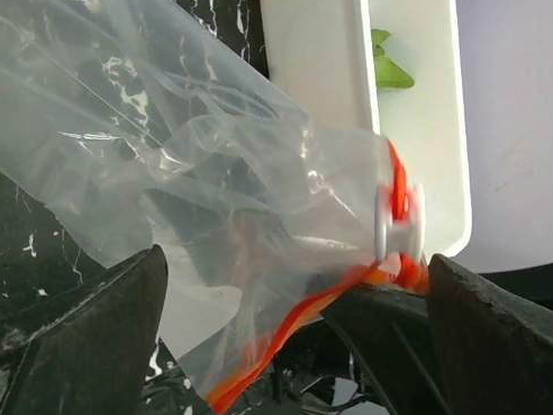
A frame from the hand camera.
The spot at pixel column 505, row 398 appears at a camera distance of 8.6 centimetres.
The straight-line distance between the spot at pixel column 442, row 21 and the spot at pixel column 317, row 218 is 59.7 centimetres.
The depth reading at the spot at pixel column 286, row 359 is 58.0 centimetres.
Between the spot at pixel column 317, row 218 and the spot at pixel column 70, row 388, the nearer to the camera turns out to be the spot at pixel column 70, row 388.
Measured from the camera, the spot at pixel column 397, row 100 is 74.0 centimetres away.
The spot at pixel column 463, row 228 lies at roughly 70.6 centimetres from the camera.
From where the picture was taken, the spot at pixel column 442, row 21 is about 68.3 centimetres away.
